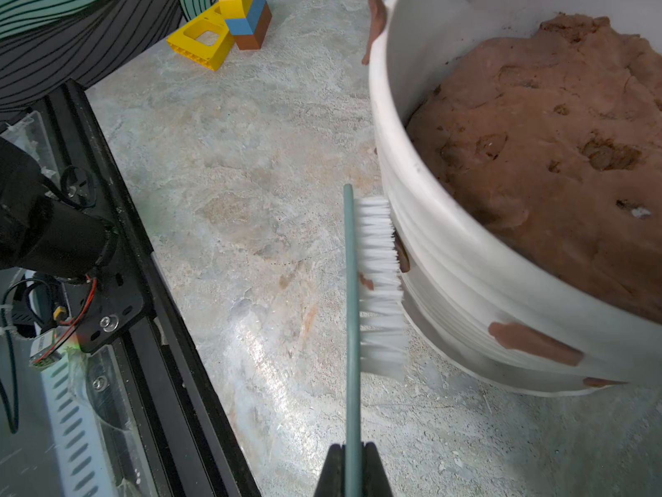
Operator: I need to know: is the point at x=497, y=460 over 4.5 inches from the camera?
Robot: Yes
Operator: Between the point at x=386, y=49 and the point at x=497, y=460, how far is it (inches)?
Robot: 9.9
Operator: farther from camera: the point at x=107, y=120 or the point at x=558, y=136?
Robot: point at x=107, y=120
